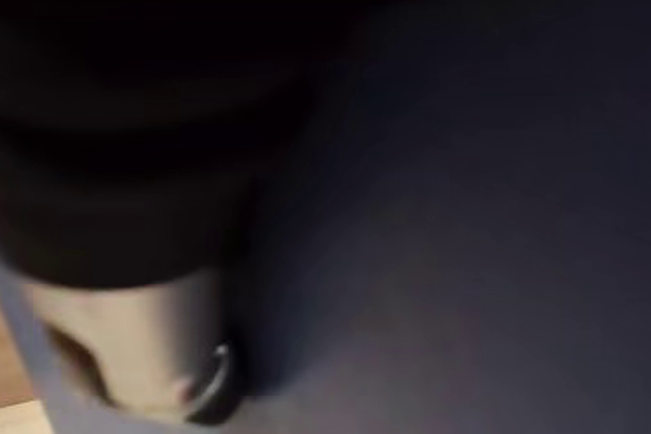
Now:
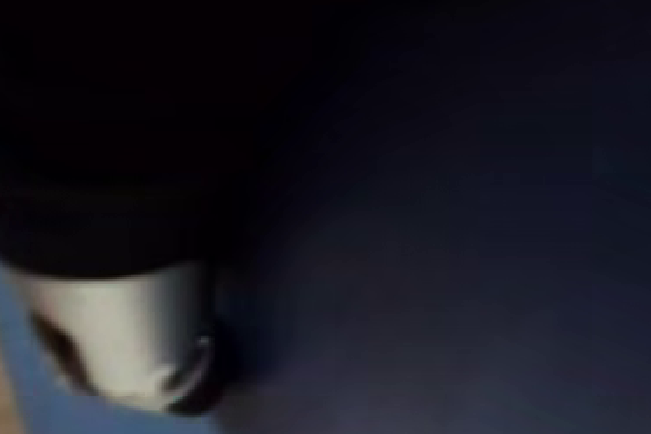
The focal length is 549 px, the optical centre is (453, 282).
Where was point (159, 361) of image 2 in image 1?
moved
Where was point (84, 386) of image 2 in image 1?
on the gripper
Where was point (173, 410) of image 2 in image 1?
on the gripper
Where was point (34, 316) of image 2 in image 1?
on the gripper
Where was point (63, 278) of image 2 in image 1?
on the gripper
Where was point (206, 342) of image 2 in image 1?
on the gripper
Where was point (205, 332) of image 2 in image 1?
on the gripper
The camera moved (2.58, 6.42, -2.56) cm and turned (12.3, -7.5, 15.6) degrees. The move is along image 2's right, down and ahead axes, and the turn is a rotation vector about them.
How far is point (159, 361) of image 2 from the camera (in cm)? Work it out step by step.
In image 1: it moved, so can't triangulate
Estimated depth ≈ 8.1 cm
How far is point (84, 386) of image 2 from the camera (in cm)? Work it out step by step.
In image 1: it moves with the camera, so can't triangulate
Estimated depth ≈ 8.3 cm
